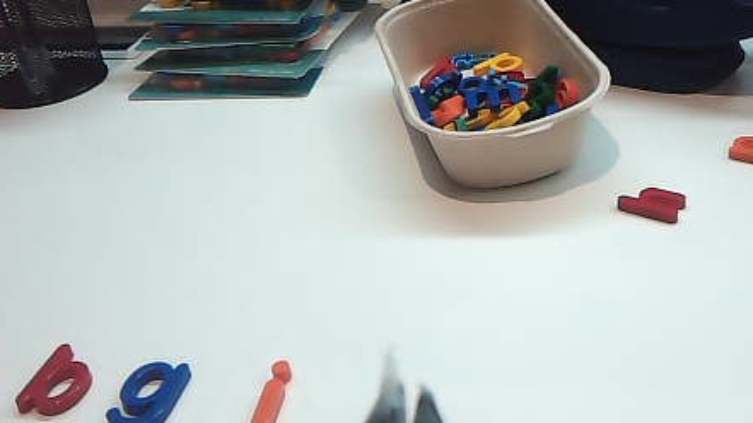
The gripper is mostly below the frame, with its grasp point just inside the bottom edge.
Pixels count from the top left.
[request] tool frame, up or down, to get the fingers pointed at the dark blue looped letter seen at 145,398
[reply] You'd move down.
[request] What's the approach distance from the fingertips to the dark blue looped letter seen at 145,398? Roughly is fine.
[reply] About 13 centimeters.
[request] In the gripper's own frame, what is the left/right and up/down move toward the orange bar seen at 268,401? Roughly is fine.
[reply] The gripper should go 8 centimeters to the left and 17 centimeters down.
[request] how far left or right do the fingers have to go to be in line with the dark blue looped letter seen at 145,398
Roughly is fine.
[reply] Should be 12 centimeters to the left.
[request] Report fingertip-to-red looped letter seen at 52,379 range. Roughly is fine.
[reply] The gap is 28 centimeters.
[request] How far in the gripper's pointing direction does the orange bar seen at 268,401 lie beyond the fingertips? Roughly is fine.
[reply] It's 13 centimeters.
